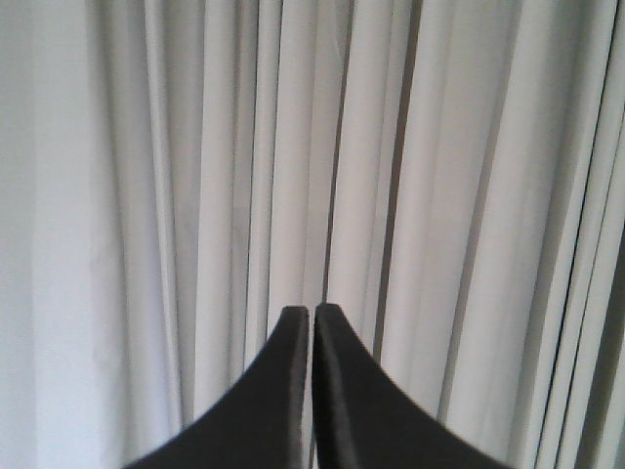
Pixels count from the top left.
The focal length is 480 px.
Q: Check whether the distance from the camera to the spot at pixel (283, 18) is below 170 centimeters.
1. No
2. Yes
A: 2
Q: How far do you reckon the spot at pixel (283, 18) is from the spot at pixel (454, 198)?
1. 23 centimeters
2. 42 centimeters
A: 2
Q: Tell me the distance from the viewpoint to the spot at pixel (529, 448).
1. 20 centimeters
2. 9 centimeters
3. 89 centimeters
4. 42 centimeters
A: 3
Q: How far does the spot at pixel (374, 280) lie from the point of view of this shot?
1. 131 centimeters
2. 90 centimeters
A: 2
